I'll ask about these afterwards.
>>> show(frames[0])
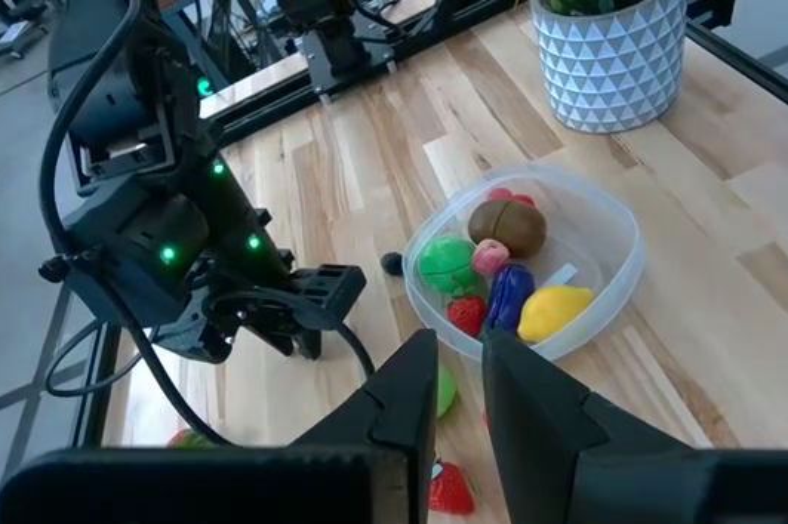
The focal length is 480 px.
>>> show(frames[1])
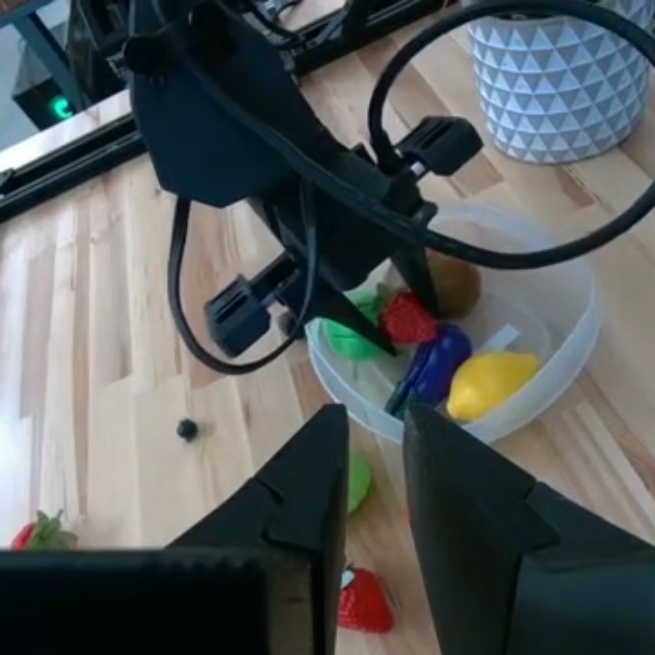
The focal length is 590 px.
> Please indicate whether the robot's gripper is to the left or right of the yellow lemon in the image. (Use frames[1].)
left
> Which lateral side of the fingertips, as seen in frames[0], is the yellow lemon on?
right
